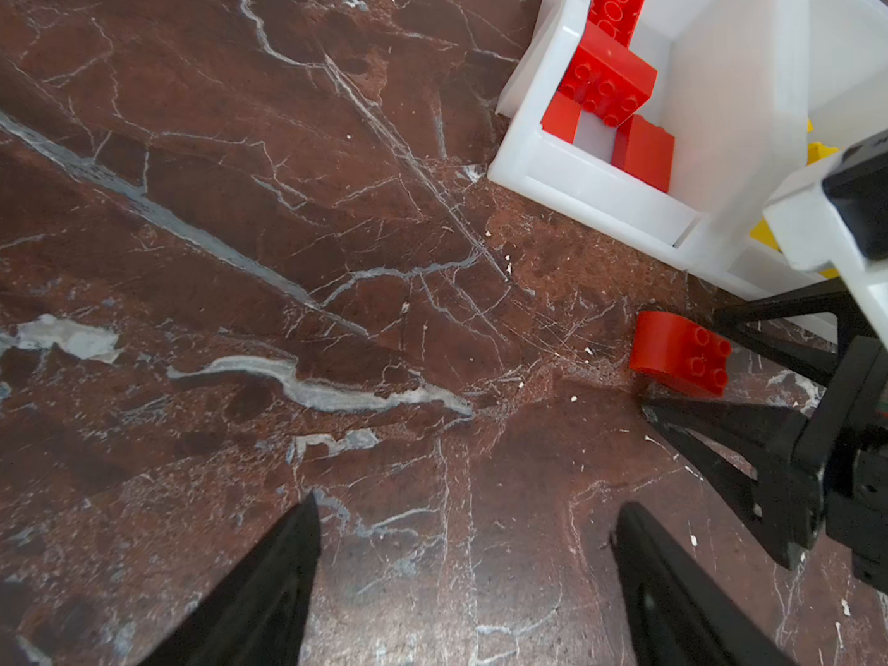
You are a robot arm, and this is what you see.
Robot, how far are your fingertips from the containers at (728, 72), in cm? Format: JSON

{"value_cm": 25.6}

